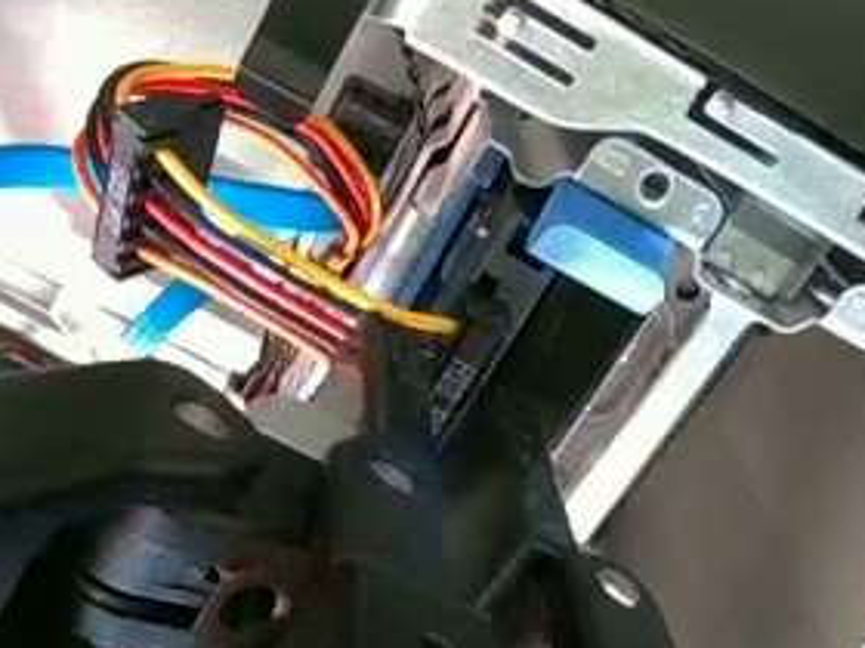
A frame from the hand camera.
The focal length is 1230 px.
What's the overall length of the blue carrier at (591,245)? 1.6 cm
